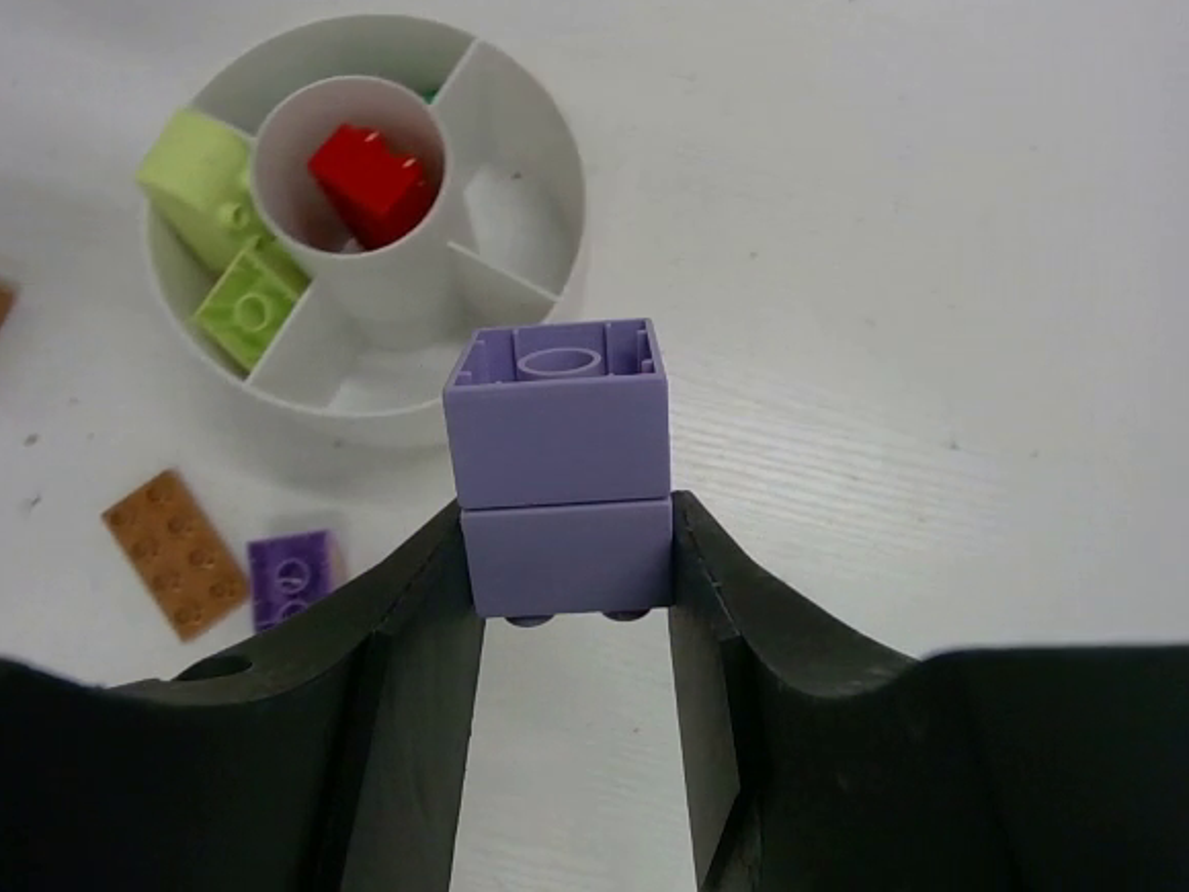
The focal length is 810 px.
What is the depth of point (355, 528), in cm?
33.9
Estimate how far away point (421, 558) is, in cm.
10.8
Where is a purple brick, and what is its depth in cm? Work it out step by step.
Pixel: (554, 409)
Endpoints: (447, 421), (668, 407)
Size in the image = sqrt((668 - 447)**2 + (421 - 407)**2) = 221 px
Actual size ~ 3.2 cm
Distance = focal length * actual size / size in the image = 810 * 3.2 / 221 = 11.7 cm
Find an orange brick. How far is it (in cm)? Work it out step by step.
Pixel: (158, 523)
Endpoints: (136, 490), (220, 618)
Size in the image = sqrt((220 - 136)**2 + (618 - 490)**2) = 153 px
Actual size ~ 6.4 cm
Distance = focal length * actual size / size in the image = 810 * 6.4 / 153 = 33.9 cm
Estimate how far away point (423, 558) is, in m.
0.108
